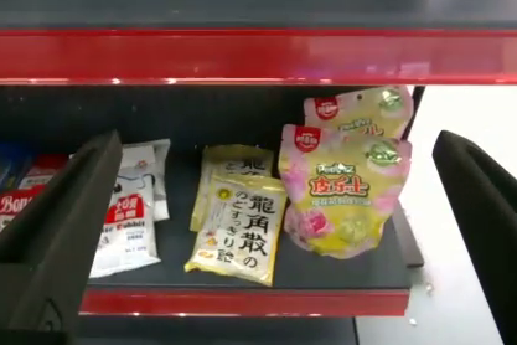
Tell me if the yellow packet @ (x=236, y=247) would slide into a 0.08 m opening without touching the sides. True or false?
false
